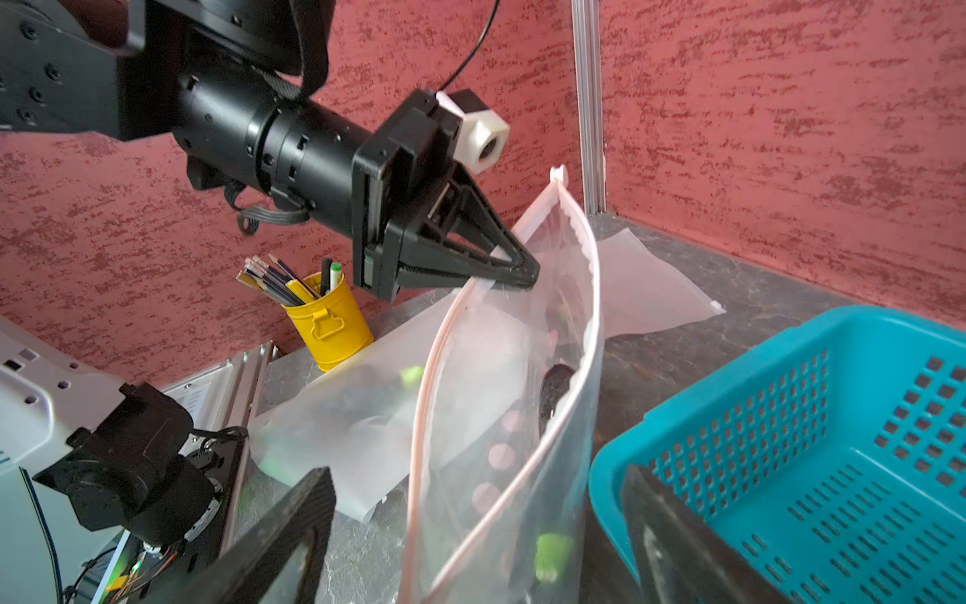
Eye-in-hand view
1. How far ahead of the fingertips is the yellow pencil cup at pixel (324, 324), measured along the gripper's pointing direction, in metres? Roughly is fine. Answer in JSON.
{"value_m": 0.34}
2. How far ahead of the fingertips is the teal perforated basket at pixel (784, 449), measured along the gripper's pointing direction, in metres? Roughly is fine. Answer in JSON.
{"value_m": 0.12}
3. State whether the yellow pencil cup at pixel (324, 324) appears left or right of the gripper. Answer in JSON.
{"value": "left"}
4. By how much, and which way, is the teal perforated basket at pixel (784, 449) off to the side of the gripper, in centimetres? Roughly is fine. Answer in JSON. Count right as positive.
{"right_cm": 23}
